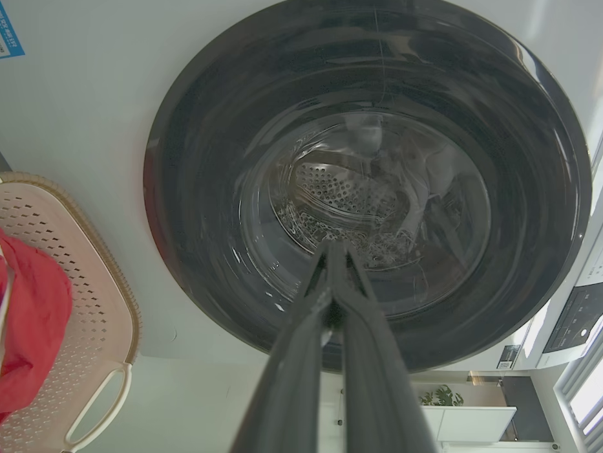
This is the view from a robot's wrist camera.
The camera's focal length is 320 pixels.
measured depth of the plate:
can't see any plate
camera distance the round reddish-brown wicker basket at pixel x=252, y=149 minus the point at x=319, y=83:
no round reddish-brown wicker basket visible
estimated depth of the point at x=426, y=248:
39.4 cm
